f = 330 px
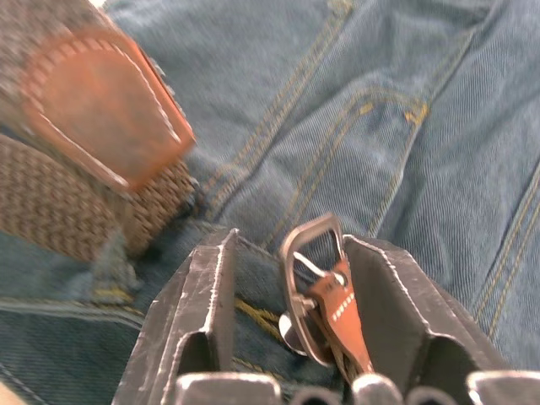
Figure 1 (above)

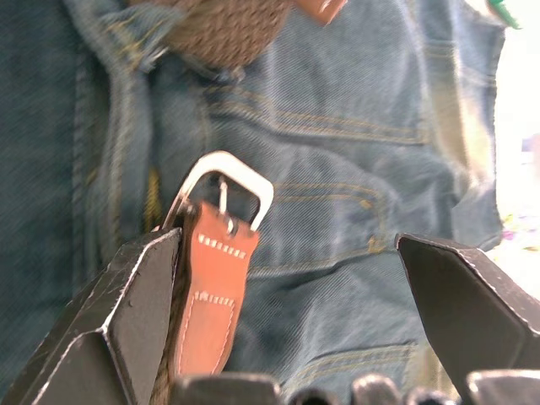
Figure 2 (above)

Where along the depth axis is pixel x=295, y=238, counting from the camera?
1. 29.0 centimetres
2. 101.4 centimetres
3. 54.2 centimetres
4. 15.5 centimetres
4.
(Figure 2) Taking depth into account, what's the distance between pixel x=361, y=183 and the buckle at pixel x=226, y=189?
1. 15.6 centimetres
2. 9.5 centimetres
2.
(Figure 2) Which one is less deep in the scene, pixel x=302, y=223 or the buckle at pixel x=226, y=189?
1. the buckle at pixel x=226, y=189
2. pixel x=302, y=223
1.
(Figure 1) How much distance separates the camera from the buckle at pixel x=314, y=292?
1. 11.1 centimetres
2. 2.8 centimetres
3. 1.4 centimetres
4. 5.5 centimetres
1.
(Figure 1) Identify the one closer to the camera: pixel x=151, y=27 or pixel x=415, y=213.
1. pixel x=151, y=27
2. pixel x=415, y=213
2.
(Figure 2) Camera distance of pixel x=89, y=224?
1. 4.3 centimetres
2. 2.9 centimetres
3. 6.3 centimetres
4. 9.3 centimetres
4.
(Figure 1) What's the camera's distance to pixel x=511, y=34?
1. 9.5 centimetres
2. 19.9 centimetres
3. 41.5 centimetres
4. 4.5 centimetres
2.
